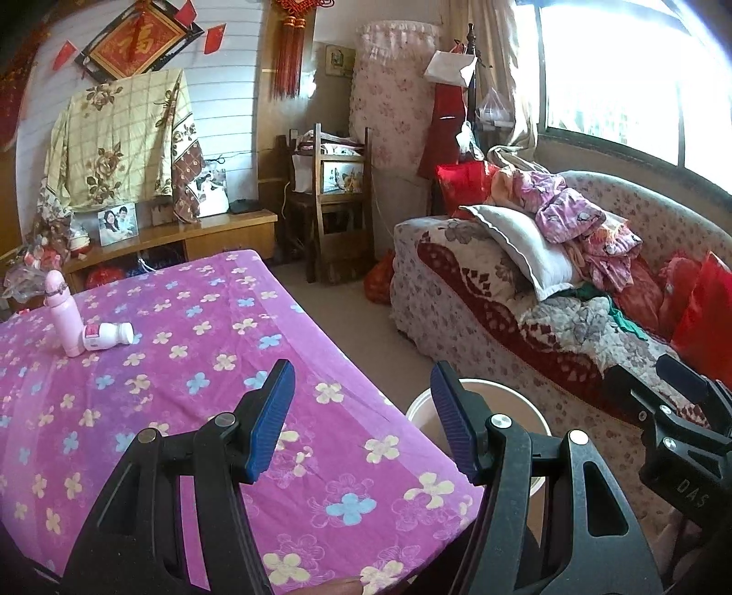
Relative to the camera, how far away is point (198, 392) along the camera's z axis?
12.75 inches

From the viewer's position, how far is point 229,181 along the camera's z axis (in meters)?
1.528

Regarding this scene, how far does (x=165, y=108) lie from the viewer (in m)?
0.978

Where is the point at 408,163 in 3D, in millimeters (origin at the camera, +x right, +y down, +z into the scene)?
(288, -852, 1612)

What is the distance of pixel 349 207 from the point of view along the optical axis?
1.619 m

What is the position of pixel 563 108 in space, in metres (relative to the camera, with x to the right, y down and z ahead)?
(1.294, -1.228, 1.139)

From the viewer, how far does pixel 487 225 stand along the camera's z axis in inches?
31.22

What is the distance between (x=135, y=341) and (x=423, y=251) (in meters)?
0.826

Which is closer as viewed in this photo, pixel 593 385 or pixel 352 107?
pixel 593 385

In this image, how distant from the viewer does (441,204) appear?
162.0 cm

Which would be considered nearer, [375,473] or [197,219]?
[375,473]

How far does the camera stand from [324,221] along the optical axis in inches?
60.89

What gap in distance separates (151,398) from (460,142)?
1484mm

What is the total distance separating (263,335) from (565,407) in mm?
736

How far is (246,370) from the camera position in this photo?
377mm

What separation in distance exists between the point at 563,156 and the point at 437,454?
5.291 ft

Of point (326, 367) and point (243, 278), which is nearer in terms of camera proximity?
point (326, 367)

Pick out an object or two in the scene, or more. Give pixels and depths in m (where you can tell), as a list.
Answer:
- wooden chair [341, 215]: 1.619 m
- table [151, 366]: 0.350 m
- small white bottle [108, 337]
- grey pillow [526, 252]: 0.687 m
- pink bottle [62, 316]
